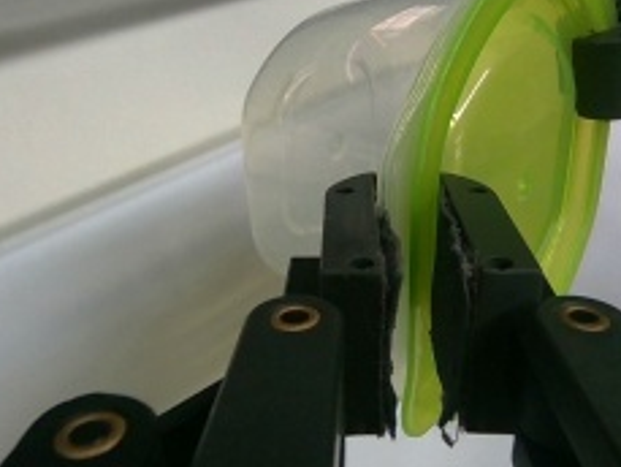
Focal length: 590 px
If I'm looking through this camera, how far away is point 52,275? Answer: The depth is 22.2 cm.
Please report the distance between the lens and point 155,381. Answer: 20.9 cm, roughly.
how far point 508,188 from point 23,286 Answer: About 17.0 cm, straight-line.
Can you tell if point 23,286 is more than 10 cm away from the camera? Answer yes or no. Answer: yes
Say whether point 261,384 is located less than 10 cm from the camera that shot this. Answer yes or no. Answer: yes
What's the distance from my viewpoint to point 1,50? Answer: Point 1,50 sits about 25.8 cm away.
